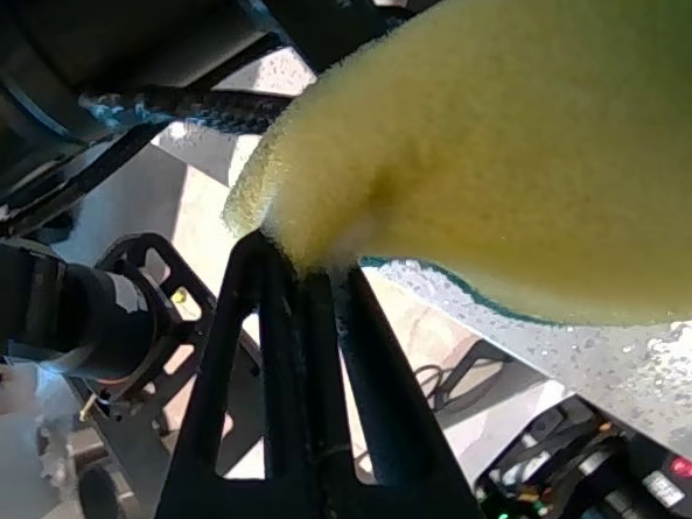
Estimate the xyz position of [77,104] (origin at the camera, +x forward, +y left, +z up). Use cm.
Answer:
(17.0, 6.3, 3.7)

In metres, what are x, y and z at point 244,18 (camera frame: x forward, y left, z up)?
(0.166, 0.023, 0.053)

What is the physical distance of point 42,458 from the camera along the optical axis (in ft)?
6.30

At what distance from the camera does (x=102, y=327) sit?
0.53 meters

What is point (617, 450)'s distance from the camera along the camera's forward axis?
104.1 centimetres

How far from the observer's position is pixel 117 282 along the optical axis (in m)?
0.56

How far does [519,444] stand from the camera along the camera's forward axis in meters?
1.11

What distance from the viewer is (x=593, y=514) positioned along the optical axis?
105.7 centimetres

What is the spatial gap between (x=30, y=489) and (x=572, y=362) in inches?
71.92

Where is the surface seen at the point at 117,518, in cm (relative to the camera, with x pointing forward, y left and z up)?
(180.7, 57.6, -65.3)

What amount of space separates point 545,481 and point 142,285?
739mm

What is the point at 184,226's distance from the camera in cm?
190.4

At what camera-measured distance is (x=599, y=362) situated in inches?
14.90

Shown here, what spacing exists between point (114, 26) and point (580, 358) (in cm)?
29.3

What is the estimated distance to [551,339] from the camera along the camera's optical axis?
0.39 metres
